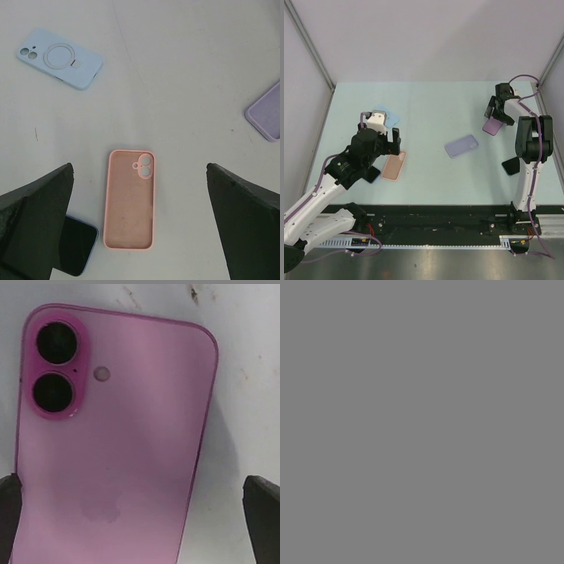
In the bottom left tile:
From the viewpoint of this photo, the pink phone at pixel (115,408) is 0.154 m away.
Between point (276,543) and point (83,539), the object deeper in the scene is point (83,539).
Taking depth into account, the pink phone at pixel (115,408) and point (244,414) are 0.052 m apart.
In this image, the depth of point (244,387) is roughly 0.156 m.
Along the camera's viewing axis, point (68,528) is 0.168 m out.
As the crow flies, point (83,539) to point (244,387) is 0.095 m.
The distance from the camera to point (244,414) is 0.159 m.
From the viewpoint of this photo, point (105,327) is 0.147 m away.
